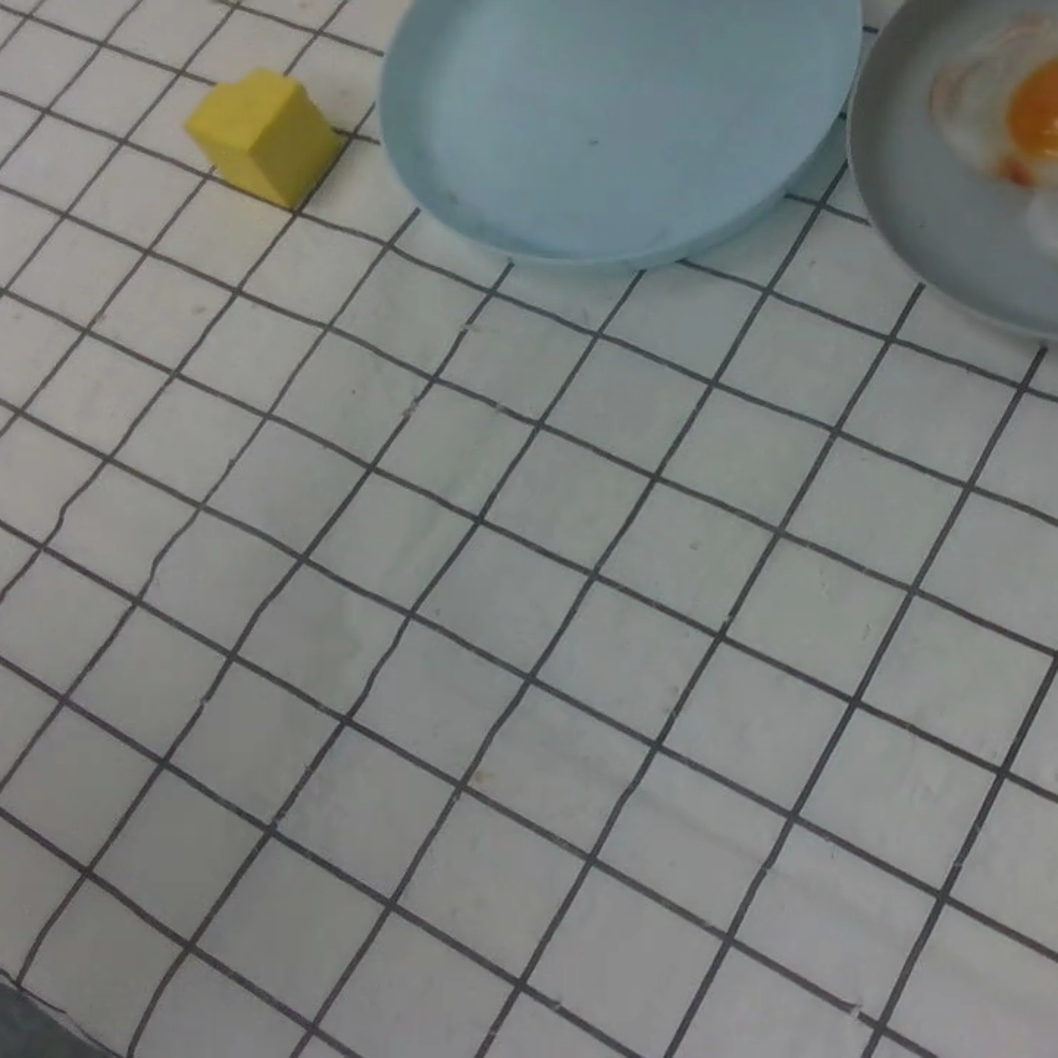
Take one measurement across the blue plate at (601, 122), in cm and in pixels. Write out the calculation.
True size ~ 17.2 cm
Edge pixels: (384, 133), (826, 133)
Size in pixels = 826 - 384 = 442 px
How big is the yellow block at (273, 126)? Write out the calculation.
True size ~ 4.6 cm
Edge pixels: (224, 177), (306, 94)
Size in pixels = sqrt((306 - 224)**2 + (177 - 94)**2) = 117 px
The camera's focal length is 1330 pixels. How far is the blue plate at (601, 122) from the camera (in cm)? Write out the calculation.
Depth = focal length * true size / size in pixels = 1330 * 17.2 / 442 = 51.8 cm
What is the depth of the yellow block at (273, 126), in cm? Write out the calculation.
Depth = focal length * true size / size in pixels = 1330 * 4.6 / 117 = 52.3 cm
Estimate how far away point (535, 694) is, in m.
0.425
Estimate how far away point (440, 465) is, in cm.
46.8
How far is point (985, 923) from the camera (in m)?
0.371
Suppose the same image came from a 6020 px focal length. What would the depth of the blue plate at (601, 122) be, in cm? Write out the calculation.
Depth = focal length * true size / size in pixels = 6020 * 17.2 / 442 = 234.3 cm
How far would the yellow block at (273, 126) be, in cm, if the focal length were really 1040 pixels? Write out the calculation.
Depth = focal length * true size / size in pixels = 1040 * 4.6 / 117 = 40.9 cm
